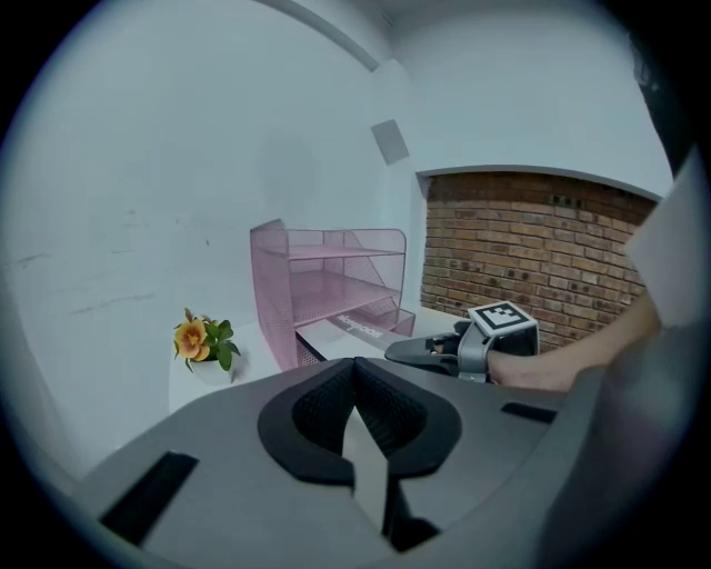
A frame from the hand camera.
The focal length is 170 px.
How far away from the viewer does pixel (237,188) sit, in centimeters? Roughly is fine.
37 centimeters
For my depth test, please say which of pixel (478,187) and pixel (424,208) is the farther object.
pixel (424,208)
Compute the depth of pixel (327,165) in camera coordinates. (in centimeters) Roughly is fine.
55 centimeters
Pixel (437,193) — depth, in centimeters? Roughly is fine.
84 centimeters
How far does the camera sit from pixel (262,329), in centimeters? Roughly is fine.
41 centimeters
